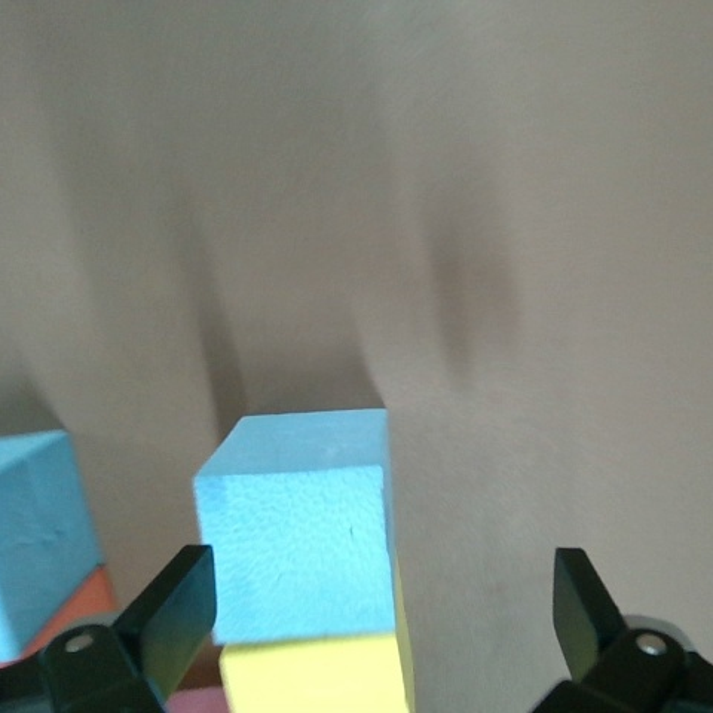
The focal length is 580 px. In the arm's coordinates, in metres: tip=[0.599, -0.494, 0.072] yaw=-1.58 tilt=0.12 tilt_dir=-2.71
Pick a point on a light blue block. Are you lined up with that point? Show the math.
Light blue block: pixel (18, 550)
Going straight down, the gripper lands at: (384, 557)
Gap right in the image ≈ -0.127 m
Gap up in the image ≈ -0.007 m
Image right, in the arm's axes = (cos(yaw), sin(yaw)) = (cos(-1.58), sin(-1.58)) = (-0.009, -1.000)
Image up, in the arm's axes = (-sin(yaw), cos(yaw)) = (1.000, -0.009)
Move = gap right * image right + gap up * image up = -0.127 * (-0.009, -1.000) + (-0.007) * (1.000, -0.009) = (-0.006, 0.127) m
Goal = tip + move = (0.599, -0.494) + (-0.006, 0.127) = (0.593, -0.367) m
Length of the move = sqrt((-0.006)^2 + 0.127^2) = 0.127 m
Lined up (within 0.02 m)? 0.127 >= 0.02, so no
